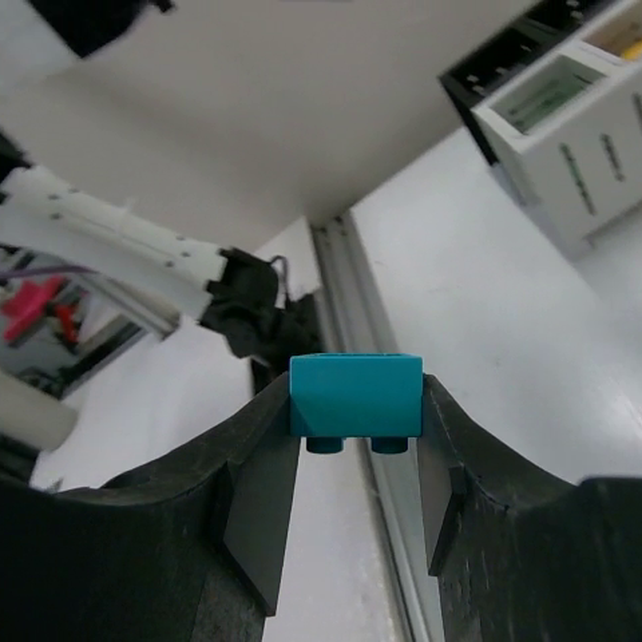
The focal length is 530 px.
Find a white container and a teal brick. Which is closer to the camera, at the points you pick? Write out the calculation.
White container: at (635, 119), depth ≈ 39.9 cm
Teal brick: at (355, 399), depth ≈ 12.2 cm
Compare the depths: 12.2 < 39.9
Closer to the camera: teal brick
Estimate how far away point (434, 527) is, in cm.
9.9
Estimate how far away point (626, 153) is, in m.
0.415
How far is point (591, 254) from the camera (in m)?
0.468
